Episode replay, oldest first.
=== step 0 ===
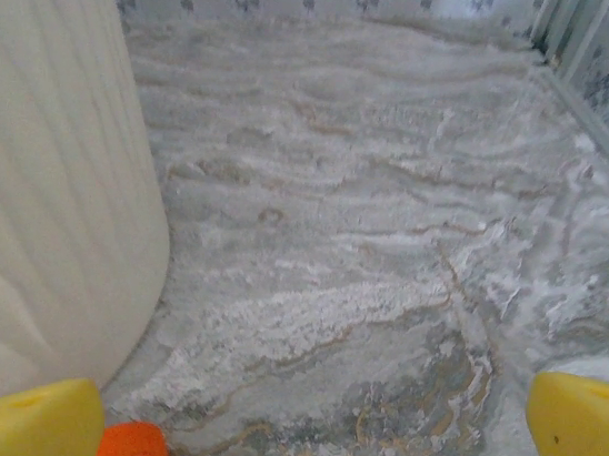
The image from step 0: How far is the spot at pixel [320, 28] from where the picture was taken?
about 416 millimetres
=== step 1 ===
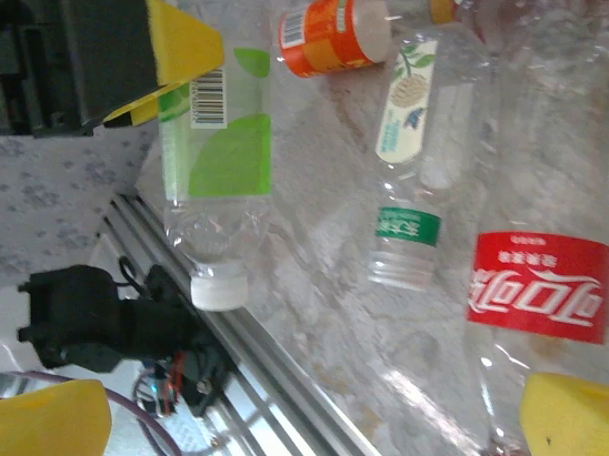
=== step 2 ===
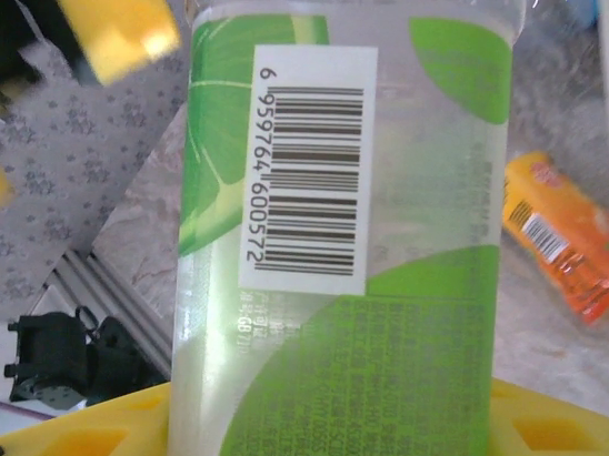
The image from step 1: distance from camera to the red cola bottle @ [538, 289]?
about 189 millimetres
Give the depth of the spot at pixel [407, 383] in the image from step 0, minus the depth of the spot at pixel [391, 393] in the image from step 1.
-100 millimetres
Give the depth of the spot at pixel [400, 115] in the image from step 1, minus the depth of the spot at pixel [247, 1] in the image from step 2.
200 millimetres
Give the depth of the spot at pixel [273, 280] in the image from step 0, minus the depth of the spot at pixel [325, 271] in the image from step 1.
-129 millimetres
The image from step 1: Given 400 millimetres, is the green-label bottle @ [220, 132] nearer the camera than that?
yep
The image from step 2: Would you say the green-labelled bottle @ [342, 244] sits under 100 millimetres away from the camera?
yep
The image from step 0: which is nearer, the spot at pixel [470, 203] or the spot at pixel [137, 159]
the spot at pixel [137, 159]
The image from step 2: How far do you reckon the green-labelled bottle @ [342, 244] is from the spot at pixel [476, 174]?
about 21 millimetres
